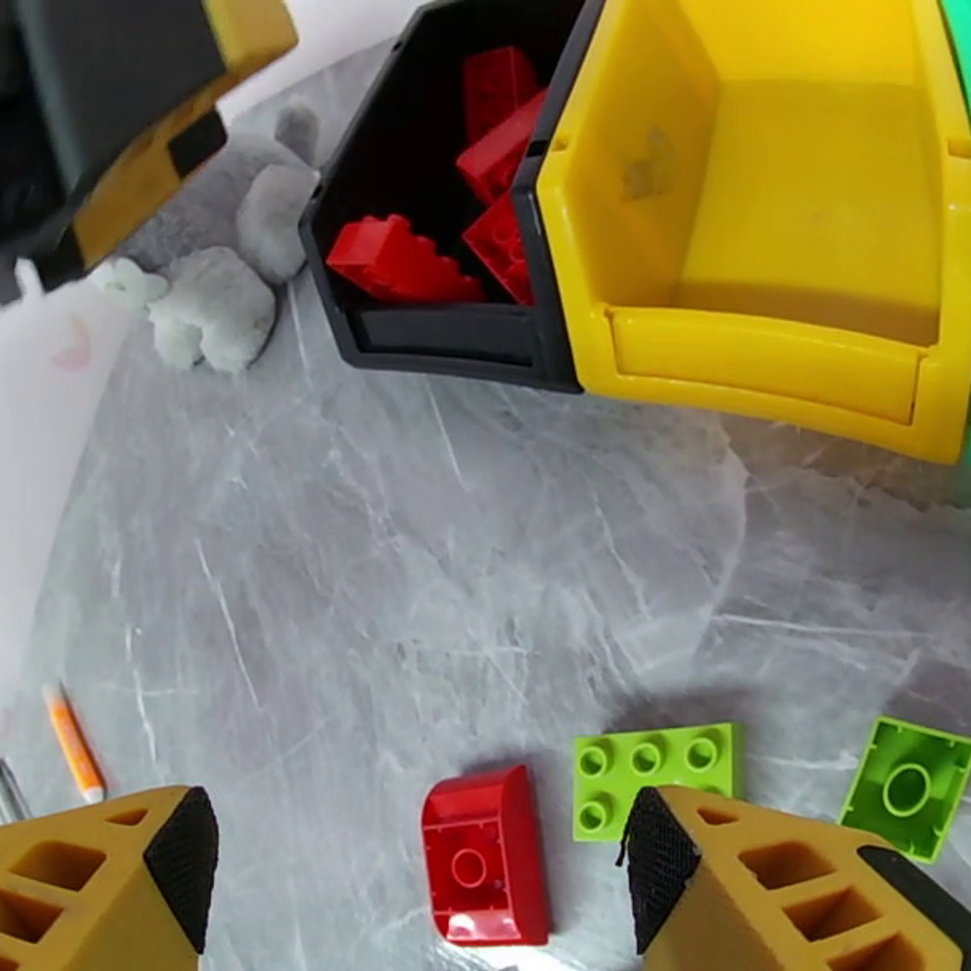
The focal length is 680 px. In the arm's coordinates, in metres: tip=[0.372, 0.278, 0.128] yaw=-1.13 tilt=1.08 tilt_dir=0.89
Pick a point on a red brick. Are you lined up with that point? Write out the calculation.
Red brick: pixel (484, 853)
Where the gripper would land if lowered vertically: (677, 786)
Offset right in the image ≈ -0.056 m
Offset up in the image ≈ -0.017 m
Image right, in the arm's axes = (cos(yaw), sin(yaw)) = (cos(-1.13), sin(-1.13)) = (0.427, -0.904)
Image up, in the arm's axes = (-sin(yaw), cos(yaw)) = (0.904, 0.427)
Move = offset right * image right + offset up * image up = -0.056 * (0.427, -0.904) + (-0.017) * (0.904, 0.427) = (-0.039, 0.043) m
Goal = tip + move = (0.372, 0.278) + (-0.039, 0.043) = (0.333, 0.321) m
Length of the move = sqrt((-0.039)^2 + 0.043^2) = 0.058 m
Lined up (within 0.02 m)? 0.058 >= 0.02, so no
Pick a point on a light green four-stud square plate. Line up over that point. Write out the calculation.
Light green four-stud square plate: pixel (909, 789)
Where the gripper would land if lowered vertically: (677, 786)
Offset right in the image ≈ 0.071 m
Offset up in the image ≈ -0.012 m
Image right, in the arm's axes = (cos(yaw), sin(yaw)) = (cos(-1.13), sin(-1.13)) = (0.427, -0.904)
Image up, in the arm's axes = (-sin(yaw), cos(yaw)) = (0.904, 0.427)
Move = offset right * image right + offset up * image up = 0.071 * (0.427, -0.904) + (-0.012) * (0.904, 0.427) = (0.019, -0.069) m
Goal = tip + move = (0.372, 0.278) + (0.019, -0.069) = (0.391, 0.209) m
Length of the move = sqrt(0.019^2 + (-0.069)^2) = 0.072 m
Lined up already (within 0.02 m)? 0.072 >= 0.02, so no
